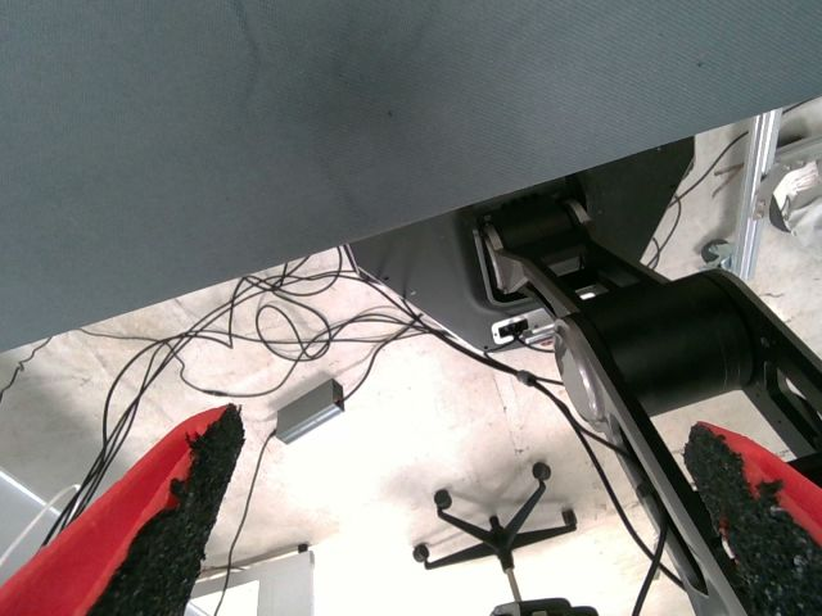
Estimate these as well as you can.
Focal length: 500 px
[INFO] estimated width of the small grey box seen at x=315, y=407 (cm): 10
